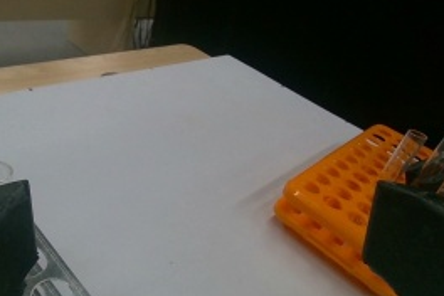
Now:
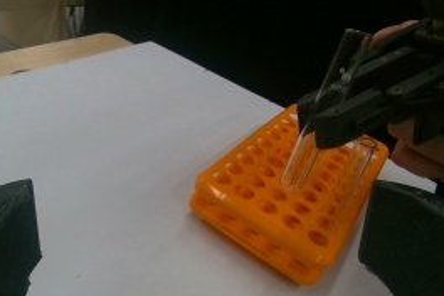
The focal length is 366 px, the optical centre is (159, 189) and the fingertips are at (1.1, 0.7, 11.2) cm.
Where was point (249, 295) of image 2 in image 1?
out of view
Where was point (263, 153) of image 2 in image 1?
[348, 168]
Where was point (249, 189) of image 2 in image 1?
[337, 199]
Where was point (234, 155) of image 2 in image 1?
[321, 167]
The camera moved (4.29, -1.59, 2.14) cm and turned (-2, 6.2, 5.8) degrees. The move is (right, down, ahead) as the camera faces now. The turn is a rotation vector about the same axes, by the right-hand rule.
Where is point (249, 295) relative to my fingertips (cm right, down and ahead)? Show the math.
Same point in image 1: out of view, so can't triangulate
Depth by eye ≈ 28.4 cm
Right of the camera = (x − centre x) × depth / focal length = (249 − 159) × 28.4 / 366 = 7.0 cm
Down from the camera = (y − centre y) × depth / focal length = (295 − 189) × 28.4 / 366 = 8.2 cm
Offset = (right, down, depth) − fingertips = (7.0, 8.2, 28.4) − (1.1, 0.7, 11.2) = (5.9, 7.5, 17.2) cm
Between the fingers? no
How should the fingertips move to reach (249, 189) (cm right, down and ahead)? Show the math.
Same point in image 1: (337, 199)
Lens distortion: small
Corrected for the turn = (337, 199) rotated by (2, -6.2, -5.8) degrees = (290, 171)
Shift in x = 290 − 249 = 41 px
Pixels from centre = 290 − 159 = 131 px
Depth = (focal length × move right − pixels from centre × move ahead) / shift = (366 × 4.29 − 131 × 2.14) / 41 = (1570.14 − 280.34) / 41 = 1289.8 / 41 = 31.5 cm
Right of the camera = (x − centre x) × depth / focal length = (249 − 159) × 31.5 / 366 = 7.7 cm
Down from the camera = (y − centre y) × depth / focal length = (189 − 189) × 31.5 / 366 = 0.0 cm
Offset = (right, down, depth) − fingertips = (7.7, 0.0, 31.5) − (1.1, 0.7, 11.2) = (6.6, -0.7, 20.3) cm
Between the fingers? no
